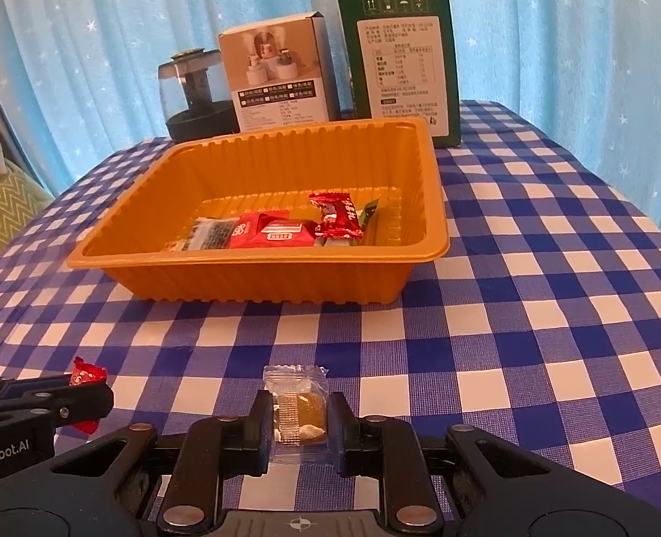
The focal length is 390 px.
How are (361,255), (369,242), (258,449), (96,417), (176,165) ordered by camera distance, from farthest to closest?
1. (176,165)
2. (369,242)
3. (361,255)
4. (96,417)
5. (258,449)

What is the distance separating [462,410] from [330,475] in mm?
78

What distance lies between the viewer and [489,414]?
19.1 cm

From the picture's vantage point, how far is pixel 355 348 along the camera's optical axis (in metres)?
0.243

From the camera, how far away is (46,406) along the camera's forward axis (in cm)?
12.1

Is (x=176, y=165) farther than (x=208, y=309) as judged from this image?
Yes

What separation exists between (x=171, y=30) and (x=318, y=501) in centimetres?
99.9

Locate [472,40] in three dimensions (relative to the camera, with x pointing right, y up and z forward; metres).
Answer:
(0.269, 0.428, 0.619)

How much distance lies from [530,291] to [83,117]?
4.290ft

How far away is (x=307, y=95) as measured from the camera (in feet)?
1.707

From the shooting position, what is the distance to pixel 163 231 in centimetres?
36.6

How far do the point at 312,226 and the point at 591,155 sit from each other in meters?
0.723

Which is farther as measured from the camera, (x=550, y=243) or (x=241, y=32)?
(x=241, y=32)

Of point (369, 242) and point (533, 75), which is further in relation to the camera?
point (533, 75)

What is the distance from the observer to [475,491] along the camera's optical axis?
63 mm

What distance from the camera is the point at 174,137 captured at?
1.975ft

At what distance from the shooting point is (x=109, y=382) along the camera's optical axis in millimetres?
242

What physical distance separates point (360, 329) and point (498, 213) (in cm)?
18.6

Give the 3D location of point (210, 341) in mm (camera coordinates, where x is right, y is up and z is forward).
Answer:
(-83, -50, 263)

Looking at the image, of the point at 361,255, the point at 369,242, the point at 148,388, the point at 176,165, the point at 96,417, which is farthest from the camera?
the point at 176,165

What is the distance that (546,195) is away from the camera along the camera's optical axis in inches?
14.05

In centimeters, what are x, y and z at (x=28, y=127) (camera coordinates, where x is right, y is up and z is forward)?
(-107.3, 55.2, 106.9)

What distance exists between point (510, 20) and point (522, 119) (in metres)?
0.213
